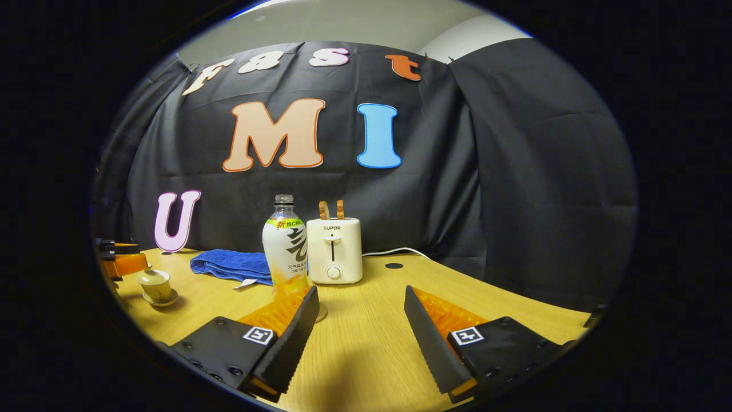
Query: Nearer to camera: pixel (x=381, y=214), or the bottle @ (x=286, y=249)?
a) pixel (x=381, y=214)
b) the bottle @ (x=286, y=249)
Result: b)
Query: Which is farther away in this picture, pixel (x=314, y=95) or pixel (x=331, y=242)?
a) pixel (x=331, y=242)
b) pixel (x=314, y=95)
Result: b)
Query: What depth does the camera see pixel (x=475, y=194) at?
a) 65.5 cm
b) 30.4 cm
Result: a)
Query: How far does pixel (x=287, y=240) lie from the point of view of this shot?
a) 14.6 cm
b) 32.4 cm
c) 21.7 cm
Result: c)
